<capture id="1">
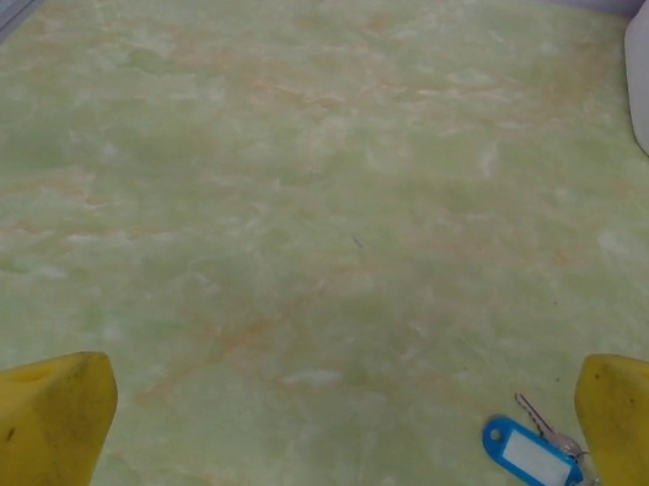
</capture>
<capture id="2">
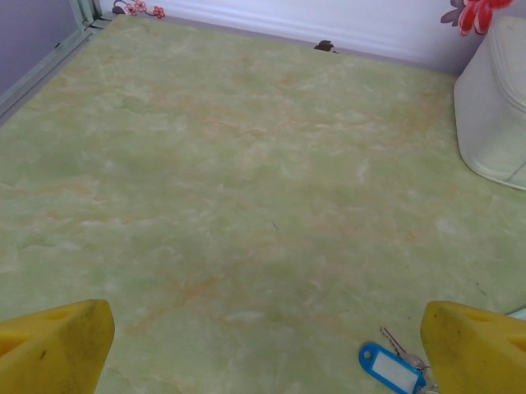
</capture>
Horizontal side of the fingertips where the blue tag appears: right
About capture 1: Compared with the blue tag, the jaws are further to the left in the image.
